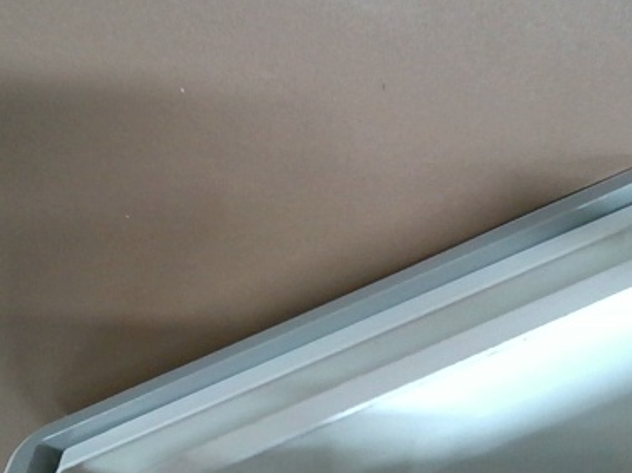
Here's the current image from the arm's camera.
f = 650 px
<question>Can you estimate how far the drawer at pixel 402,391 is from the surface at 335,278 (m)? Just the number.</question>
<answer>0.091</answer>
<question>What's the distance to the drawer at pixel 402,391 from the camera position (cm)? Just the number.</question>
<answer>16.8</answer>
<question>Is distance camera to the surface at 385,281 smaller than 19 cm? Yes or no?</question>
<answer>no</answer>
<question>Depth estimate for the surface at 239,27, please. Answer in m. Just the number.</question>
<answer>0.215</answer>
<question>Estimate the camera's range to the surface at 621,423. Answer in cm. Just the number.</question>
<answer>18.6</answer>
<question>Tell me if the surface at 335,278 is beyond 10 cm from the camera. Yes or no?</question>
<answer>yes</answer>
